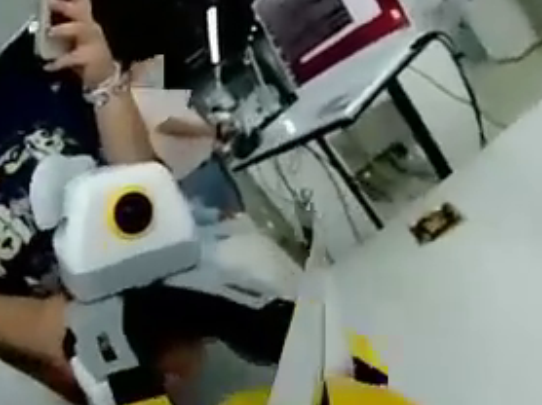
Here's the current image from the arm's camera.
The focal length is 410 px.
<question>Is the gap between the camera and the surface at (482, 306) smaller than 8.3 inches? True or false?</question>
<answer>False.</answer>
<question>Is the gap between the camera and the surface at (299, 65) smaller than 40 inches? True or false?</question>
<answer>True.</answer>
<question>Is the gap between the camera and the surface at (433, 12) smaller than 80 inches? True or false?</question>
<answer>False.</answer>
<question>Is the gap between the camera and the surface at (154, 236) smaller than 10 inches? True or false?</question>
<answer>True.</answer>
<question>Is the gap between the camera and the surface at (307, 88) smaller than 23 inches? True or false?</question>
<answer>False.</answer>
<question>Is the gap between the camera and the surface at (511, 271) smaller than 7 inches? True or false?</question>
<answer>False.</answer>
